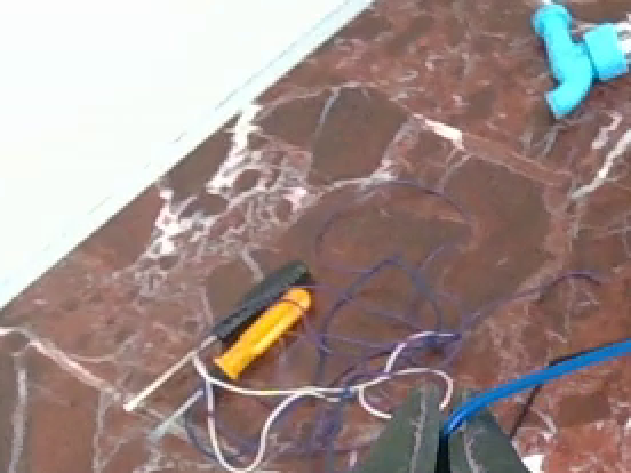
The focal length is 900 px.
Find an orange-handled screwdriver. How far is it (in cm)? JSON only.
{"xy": [293, 305], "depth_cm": 57.6}
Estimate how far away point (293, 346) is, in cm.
57.2
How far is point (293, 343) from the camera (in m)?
0.574
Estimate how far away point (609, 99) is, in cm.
63.6
